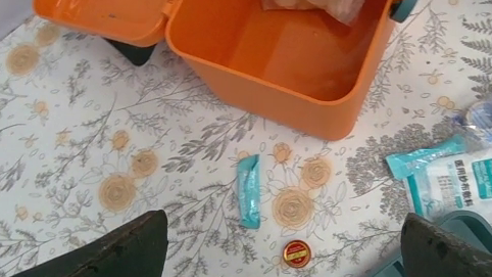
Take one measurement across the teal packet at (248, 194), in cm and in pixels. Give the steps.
Real size ~ 6.9 cm
Endpoints: (248, 156), (248, 227)
Size in the image = 227 - 156 = 71 px
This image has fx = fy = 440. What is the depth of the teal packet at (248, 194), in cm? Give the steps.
Depth = focal length * real size / size in the image = 440 * 6.9 / 71 = 42.8 cm
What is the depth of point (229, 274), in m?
0.42
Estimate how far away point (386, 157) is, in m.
0.41
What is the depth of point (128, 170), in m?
0.45
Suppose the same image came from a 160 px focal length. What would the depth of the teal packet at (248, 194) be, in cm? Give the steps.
Depth = focal length * real size / size in the image = 160 * 6.9 / 71 = 15.5 cm
